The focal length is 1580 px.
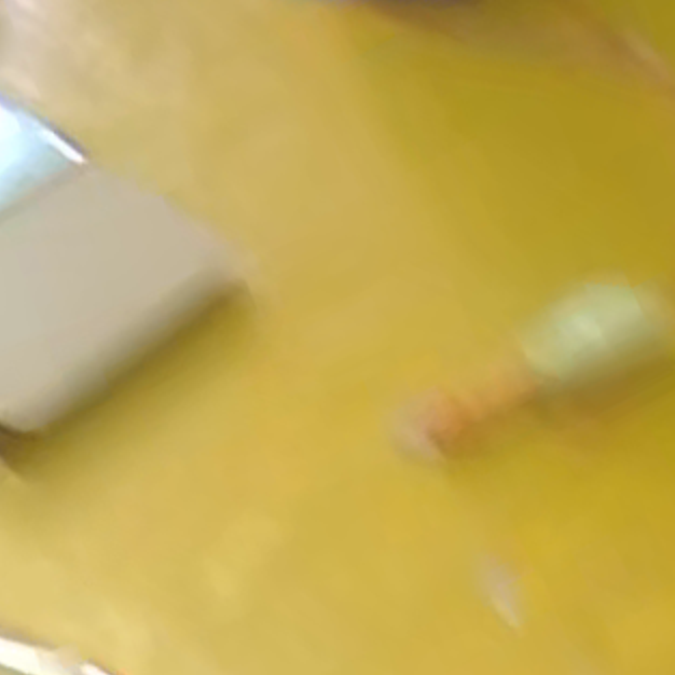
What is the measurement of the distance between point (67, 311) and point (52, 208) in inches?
2.20

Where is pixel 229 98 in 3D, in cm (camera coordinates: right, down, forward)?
(-4.3, -9.6, 63.8)

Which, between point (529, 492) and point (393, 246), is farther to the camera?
point (393, 246)

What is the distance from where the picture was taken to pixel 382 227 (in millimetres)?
583

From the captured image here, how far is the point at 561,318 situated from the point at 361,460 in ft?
0.294

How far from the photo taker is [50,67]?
65.0cm

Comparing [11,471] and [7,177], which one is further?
[7,177]

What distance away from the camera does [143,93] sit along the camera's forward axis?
640mm

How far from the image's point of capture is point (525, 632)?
482 mm

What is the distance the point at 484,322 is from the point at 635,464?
0.240 ft

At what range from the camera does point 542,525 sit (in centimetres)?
50.5

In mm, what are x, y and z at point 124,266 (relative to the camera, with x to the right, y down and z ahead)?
(-75, -25, 555)

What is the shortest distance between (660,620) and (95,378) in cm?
20.0

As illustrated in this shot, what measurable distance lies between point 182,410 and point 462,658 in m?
0.124

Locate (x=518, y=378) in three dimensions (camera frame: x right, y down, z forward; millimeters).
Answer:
(61, 14, 533)

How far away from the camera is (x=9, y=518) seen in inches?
19.40

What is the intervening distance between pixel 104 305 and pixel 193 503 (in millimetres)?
85

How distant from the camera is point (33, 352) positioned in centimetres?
52.9

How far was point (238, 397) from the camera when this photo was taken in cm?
52.5

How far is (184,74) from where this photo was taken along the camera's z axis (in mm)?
647

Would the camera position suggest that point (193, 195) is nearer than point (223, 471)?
No
